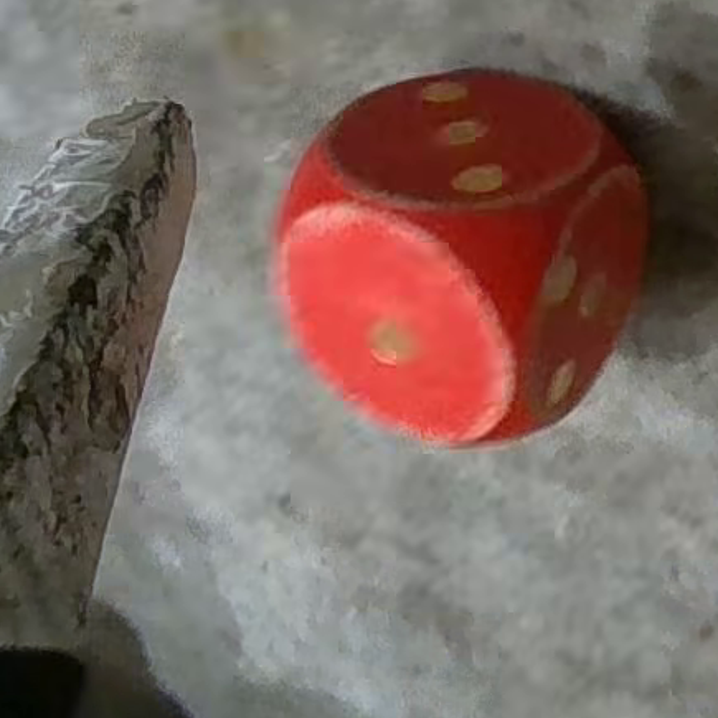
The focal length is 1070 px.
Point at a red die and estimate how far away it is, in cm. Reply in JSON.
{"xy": [461, 255], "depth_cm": 15.8}
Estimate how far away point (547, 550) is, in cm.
26.4
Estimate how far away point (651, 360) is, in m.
0.22
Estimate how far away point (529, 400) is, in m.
0.17
